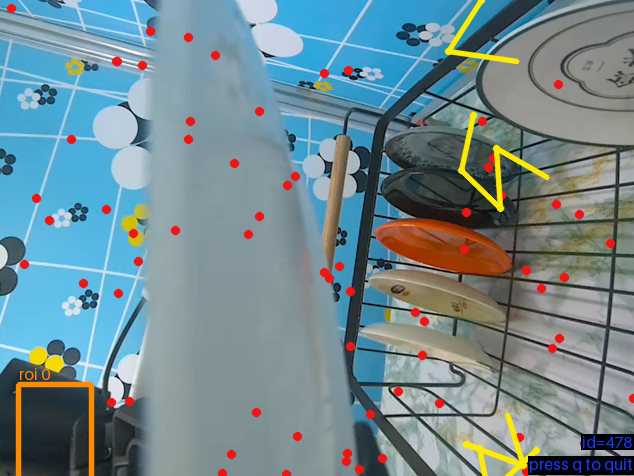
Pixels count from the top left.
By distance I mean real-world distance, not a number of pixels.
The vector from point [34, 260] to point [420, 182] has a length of 0.67 m.
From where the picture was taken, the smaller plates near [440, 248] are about 0.47 m away.
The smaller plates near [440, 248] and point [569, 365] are 0.16 m apart.
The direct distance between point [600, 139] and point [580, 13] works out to 0.15 m.
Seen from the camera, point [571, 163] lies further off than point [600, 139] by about 0.09 m.
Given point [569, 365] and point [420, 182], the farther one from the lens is point [420, 182].
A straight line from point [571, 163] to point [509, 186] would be 0.09 m long.
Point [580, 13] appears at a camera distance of 0.21 m.
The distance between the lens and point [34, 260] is 0.74 m.
